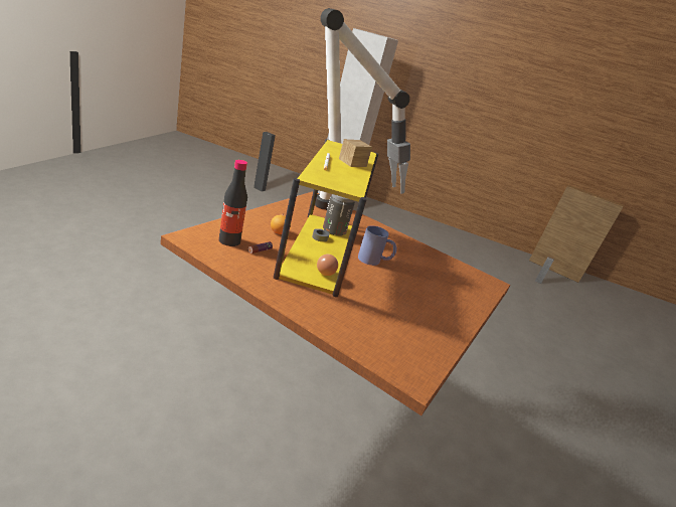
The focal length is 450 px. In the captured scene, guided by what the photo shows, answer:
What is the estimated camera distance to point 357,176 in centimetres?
113.7

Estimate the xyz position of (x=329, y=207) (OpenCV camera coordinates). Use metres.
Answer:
(-0.027, -0.141, 1.379)

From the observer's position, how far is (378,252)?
51.30 inches

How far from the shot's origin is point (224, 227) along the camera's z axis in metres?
1.190

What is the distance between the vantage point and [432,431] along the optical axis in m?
2.023

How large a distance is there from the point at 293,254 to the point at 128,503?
3.256 feet

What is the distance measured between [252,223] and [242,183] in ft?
0.763

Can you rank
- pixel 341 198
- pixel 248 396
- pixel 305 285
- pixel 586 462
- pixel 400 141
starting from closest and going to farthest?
pixel 305 285, pixel 341 198, pixel 400 141, pixel 248 396, pixel 586 462

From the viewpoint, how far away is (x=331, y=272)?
3.788ft

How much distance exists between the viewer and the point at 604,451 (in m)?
2.186

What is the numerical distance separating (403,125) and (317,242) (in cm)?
53.9

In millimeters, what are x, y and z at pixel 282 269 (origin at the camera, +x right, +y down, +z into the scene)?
(-145, 40, 1156)

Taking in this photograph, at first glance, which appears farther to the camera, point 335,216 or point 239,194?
point 335,216

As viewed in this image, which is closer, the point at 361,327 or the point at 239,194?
the point at 361,327

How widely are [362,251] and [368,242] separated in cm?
3.8

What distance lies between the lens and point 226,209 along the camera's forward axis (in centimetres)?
116.7

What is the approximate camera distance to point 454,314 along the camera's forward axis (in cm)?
119.1

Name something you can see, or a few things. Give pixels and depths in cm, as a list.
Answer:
- ball (327, 265): 114.6 cm
- block (355, 153): 118.3 cm
- mug (375, 245): 128.8 cm
- bottle (234, 207): 116.0 cm
